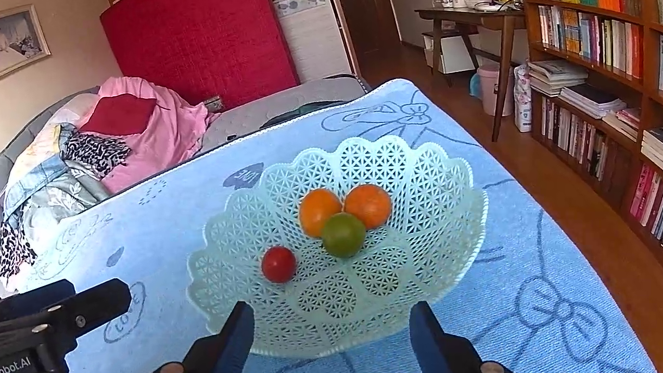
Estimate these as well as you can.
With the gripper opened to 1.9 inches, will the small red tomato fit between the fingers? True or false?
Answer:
true
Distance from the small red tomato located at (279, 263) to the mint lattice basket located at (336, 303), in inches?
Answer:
approx. 2.2 inches
